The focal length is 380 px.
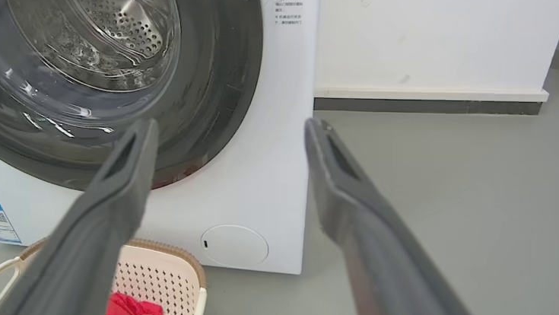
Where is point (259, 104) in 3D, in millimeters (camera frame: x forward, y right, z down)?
(476, -26, -68)

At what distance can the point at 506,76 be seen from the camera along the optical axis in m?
1.100

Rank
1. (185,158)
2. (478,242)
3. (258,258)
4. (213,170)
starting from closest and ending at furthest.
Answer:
1. (185,158)
2. (213,170)
3. (258,258)
4. (478,242)

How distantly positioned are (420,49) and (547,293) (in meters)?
0.622

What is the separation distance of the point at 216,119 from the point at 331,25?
0.677m

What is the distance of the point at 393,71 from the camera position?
3.593 feet

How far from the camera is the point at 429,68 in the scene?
1.088 m

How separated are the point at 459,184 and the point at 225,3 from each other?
763mm

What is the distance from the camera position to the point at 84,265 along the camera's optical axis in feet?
0.225

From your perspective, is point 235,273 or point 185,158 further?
point 235,273

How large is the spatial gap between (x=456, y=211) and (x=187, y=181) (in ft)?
1.952

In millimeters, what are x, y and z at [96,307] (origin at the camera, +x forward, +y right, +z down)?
(70, -34, 28)

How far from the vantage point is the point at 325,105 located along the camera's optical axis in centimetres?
116.2

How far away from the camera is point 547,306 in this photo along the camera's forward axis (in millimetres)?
703

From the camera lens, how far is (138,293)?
2.082 ft

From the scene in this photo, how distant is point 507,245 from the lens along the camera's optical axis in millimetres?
801

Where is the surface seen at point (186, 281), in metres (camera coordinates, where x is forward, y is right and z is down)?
(0.590, -0.145, 0.189)

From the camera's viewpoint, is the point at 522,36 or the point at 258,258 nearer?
the point at 258,258

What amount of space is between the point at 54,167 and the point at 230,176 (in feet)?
0.854

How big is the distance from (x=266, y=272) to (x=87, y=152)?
395mm

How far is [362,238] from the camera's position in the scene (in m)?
0.081

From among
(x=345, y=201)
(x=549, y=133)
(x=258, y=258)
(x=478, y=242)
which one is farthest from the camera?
(x=549, y=133)

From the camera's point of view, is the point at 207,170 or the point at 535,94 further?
the point at 535,94
